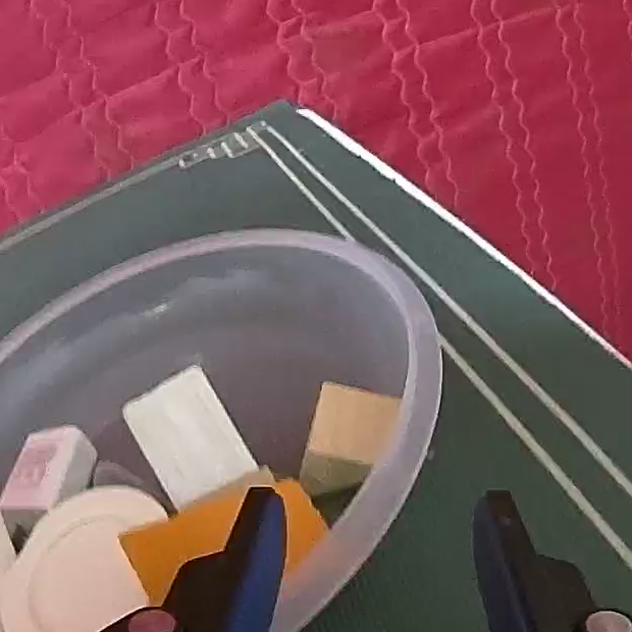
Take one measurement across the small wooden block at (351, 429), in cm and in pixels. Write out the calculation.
Actual size: about 3.3 cm
Edges: (336, 490), (362, 389)
Size in pixels = sqrt((362 - 336)^2 + (490 - 389)^2) = 104 px
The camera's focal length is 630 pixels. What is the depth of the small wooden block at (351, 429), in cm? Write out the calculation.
Depth = focal length * actual size / size in pixels = 630 * 3.3 / 104 = 20.0 cm
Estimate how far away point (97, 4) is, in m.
0.463
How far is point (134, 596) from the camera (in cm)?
16.0
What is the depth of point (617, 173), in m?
0.730
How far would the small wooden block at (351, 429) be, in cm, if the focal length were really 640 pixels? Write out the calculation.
Depth = focal length * actual size / size in pixels = 640 * 3.3 / 104 = 20.3 cm
